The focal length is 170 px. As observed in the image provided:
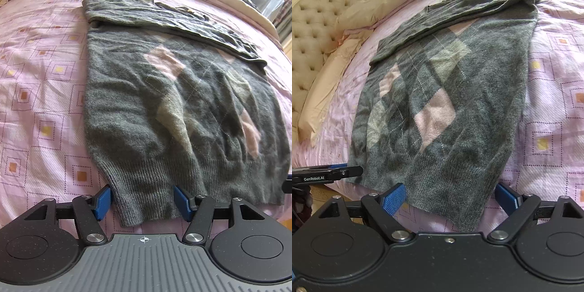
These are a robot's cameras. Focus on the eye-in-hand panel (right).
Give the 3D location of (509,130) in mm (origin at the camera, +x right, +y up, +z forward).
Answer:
(62, 14, 138)

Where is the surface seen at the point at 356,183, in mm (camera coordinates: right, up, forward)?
(-153, -68, 282)

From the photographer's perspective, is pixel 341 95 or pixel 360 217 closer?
pixel 360 217

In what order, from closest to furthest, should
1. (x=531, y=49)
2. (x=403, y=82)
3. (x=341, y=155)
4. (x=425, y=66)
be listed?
(x=531, y=49) → (x=425, y=66) → (x=403, y=82) → (x=341, y=155)

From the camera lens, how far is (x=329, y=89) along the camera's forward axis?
0.711 meters

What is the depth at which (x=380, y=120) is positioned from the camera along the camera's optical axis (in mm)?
278

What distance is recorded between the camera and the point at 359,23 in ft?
2.466

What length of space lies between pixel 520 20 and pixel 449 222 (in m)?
0.272

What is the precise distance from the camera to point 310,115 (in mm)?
651

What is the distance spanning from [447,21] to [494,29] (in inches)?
4.49

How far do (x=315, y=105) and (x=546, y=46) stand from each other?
3.012 ft

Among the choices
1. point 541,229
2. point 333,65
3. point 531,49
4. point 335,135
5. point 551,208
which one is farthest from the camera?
point 333,65

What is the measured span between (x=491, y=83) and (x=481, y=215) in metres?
0.133

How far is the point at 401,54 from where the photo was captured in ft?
1.067

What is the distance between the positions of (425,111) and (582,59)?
0.669 feet

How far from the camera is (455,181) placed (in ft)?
0.532

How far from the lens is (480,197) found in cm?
14.1

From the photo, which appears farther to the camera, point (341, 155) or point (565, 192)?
point (341, 155)

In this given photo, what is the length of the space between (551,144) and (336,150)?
1.536ft

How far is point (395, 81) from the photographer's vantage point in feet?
0.935

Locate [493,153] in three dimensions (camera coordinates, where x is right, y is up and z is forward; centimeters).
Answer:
(5.1, -0.6, 14.8)

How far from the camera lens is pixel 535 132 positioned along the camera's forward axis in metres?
0.129

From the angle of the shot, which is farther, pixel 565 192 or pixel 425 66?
pixel 425 66
